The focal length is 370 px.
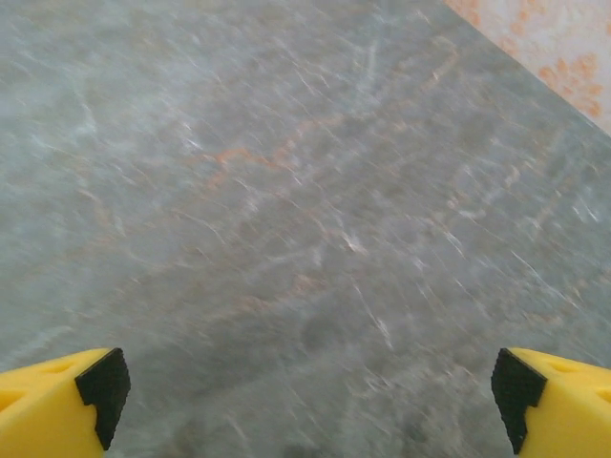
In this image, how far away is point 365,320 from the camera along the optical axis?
0.146 meters

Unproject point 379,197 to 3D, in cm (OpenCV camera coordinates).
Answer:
(3.4, -1.4, 18.2)

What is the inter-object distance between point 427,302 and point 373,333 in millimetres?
26

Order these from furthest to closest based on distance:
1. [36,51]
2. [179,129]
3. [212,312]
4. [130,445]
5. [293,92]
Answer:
[36,51], [293,92], [179,129], [212,312], [130,445]

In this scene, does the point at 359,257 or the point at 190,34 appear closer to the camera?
the point at 359,257

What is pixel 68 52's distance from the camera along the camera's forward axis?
25.0cm

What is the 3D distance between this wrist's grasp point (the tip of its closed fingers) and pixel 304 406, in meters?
0.044

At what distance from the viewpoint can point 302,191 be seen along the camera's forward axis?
183 mm

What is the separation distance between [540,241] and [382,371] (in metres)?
0.097

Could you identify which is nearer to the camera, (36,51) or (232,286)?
(232,286)

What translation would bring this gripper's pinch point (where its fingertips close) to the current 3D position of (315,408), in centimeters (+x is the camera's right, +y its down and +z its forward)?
(0.2, 2.8, 3.4)

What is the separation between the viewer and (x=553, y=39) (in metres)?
0.249

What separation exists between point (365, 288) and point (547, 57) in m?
0.219

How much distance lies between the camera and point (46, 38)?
259mm

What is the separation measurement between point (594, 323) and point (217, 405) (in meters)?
0.148

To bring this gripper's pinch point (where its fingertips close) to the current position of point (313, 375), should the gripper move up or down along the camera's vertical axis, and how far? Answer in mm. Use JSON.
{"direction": "down", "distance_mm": 19}

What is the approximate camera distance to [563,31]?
24.3 centimetres

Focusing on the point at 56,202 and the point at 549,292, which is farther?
the point at 56,202

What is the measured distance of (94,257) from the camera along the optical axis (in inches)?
6.29

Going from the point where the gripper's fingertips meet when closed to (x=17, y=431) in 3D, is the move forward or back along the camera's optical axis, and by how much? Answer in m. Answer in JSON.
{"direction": "back", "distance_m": 0.034}

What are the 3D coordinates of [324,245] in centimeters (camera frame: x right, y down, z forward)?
(0.7, 0.9, 16.5)

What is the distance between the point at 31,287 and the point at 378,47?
0.808 ft

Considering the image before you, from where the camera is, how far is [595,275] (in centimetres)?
15.9

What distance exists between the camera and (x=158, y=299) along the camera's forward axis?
0.490 feet

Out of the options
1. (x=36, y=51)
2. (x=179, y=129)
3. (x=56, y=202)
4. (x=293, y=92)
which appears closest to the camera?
(x=56, y=202)

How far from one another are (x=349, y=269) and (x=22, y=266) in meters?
0.139

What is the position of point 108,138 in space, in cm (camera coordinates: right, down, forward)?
(-11.0, -4.8, 20.2)
